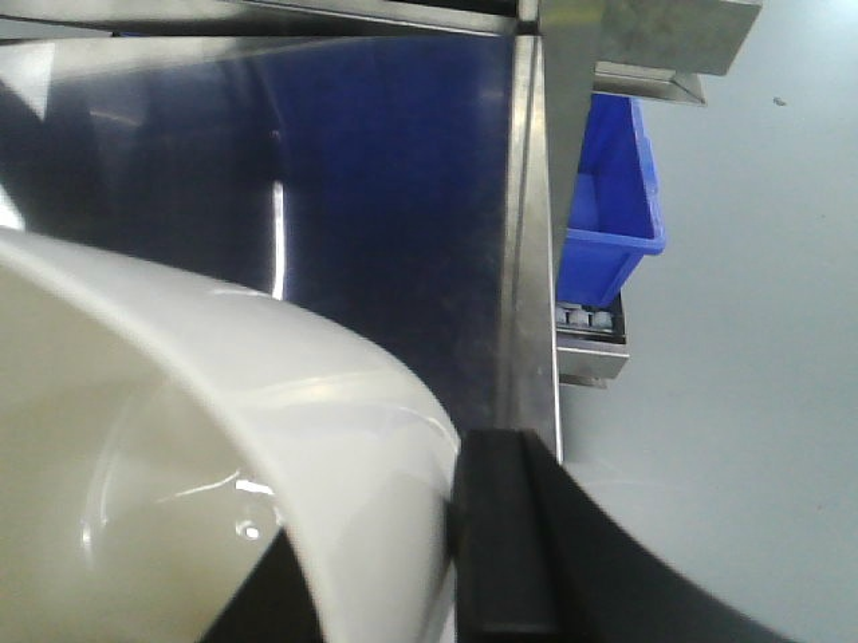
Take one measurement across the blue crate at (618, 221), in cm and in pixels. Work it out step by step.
Real span ≈ 28.9 cm
Endpoints: (603, 305), (639, 110)
Apparent span = √((639 − 603)² + (305 − 110)²) = 198 px
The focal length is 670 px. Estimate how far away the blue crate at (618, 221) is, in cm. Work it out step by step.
Depth = focal length × real span / apparent span = 670 × 28.9 / 198 = 97.8 cm
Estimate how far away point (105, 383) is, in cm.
16.4
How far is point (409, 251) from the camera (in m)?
0.369
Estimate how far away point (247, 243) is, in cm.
38.3
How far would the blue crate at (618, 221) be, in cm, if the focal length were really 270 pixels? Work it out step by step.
Depth = focal length × real span / apparent span = 270 × 28.9 / 198 = 39.4 cm
